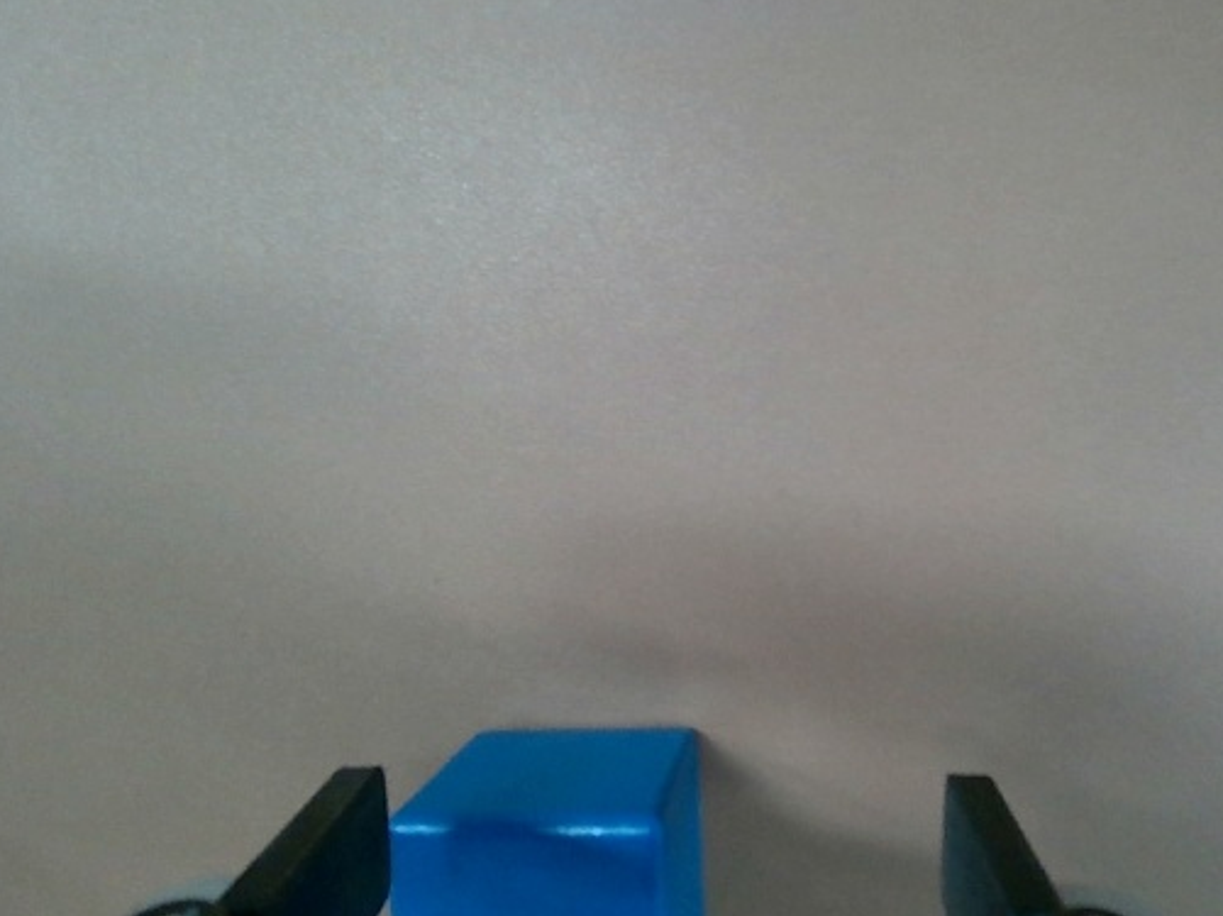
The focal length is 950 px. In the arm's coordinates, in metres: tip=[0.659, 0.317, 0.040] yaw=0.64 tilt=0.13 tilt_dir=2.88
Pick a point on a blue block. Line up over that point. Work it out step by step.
Blue block: pixel (545, 858)
Going straight down, the gripper lands at: (682, 779)
Gap right in the picture ≈ -0.022 m
Gap up in the picture ≈ -0.007 m
Picture right, in the arm's axes = (cos(yaw), sin(yaw)) = (cos(0.64), sin(0.64)) = (0.802, 0.597)
Picture up, in the arm's axes = (-sin(yaw), cos(yaw)) = (-0.597, 0.802)
Move = gap right · picture right + gap up · picture up = -0.022 · (0.802, 0.597) + (-0.007) · (-0.597, 0.802) = (-0.013, -0.019) m
New position = tip + move = (0.659, 0.317) + (-0.013, -0.019) = (0.646, 0.298) m
Length of the move = √((-0.013)² + (-0.019)²) = 0.023 m
Lined up to begin with (within 0.02 m)? 0.023 ≥ 0.02, so no
